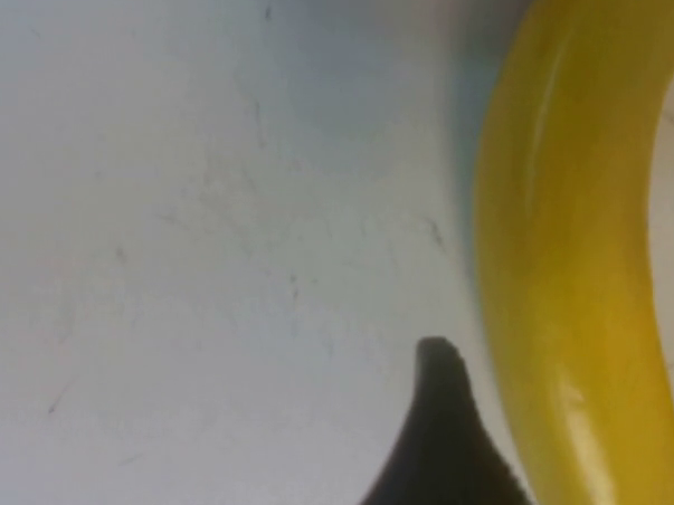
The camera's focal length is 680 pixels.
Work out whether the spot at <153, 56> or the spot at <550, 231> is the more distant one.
the spot at <153, 56>

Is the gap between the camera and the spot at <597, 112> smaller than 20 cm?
yes

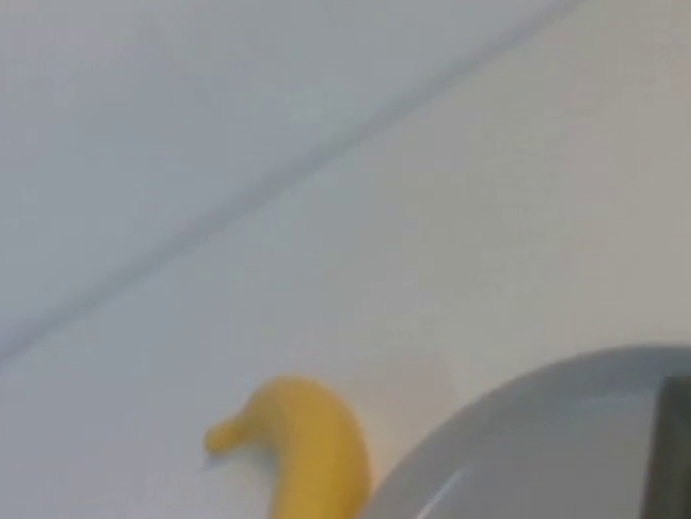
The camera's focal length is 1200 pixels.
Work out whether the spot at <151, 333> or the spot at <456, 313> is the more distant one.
the spot at <151, 333>

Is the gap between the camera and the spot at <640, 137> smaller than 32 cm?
no

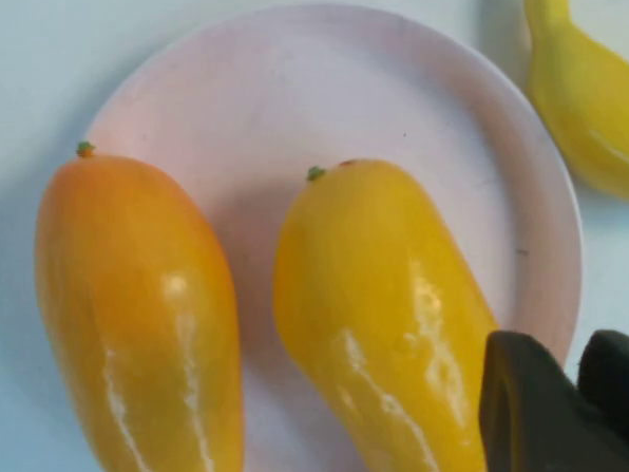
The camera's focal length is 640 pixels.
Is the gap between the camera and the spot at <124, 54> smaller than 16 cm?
no

